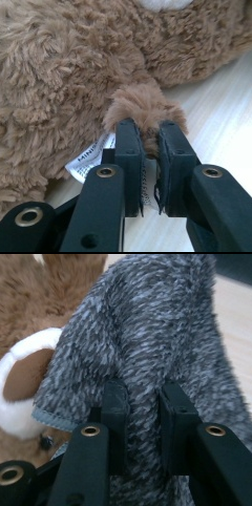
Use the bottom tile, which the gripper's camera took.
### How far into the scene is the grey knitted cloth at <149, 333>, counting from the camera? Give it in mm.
97 millimetres

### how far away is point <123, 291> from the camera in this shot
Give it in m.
0.103 metres

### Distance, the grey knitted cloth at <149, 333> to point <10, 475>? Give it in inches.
2.8 inches

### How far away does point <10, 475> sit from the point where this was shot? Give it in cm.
5.9 centimetres

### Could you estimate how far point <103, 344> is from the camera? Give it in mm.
99 millimetres

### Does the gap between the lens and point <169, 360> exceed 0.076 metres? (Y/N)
Y

